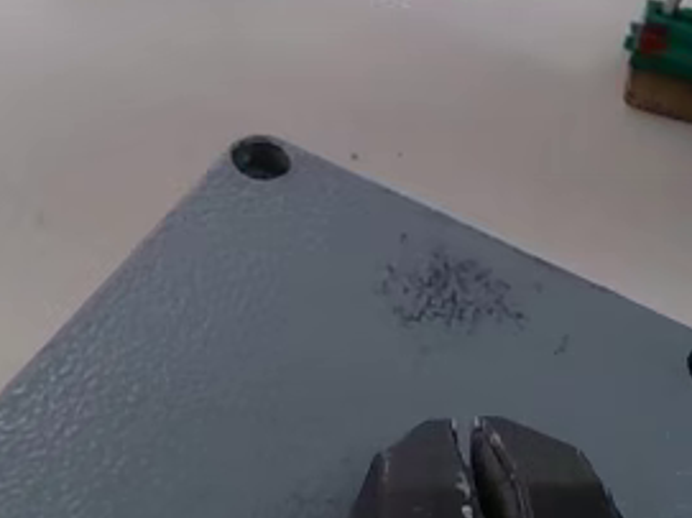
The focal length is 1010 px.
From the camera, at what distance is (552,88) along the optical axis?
0.24 meters

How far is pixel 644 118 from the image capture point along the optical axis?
0.782 ft

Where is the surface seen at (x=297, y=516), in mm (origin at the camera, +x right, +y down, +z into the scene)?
(-5, 26, 101)

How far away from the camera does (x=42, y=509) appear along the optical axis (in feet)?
0.32

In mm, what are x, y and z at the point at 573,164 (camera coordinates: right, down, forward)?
(50, -21, 225)

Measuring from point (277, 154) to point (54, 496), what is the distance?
5.6cm

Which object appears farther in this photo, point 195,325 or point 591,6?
point 591,6

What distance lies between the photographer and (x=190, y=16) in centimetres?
24.2

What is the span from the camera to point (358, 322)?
0.12 meters

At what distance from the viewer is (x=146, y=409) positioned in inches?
4.19

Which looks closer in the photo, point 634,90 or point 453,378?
point 453,378

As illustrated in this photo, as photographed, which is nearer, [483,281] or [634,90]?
[483,281]

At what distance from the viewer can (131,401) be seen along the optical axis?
0.11 metres

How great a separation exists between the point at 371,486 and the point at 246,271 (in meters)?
0.04

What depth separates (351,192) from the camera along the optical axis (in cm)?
13.2

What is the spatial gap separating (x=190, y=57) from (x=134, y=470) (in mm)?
147

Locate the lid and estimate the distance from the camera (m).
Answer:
(323, 363), 0.114 m
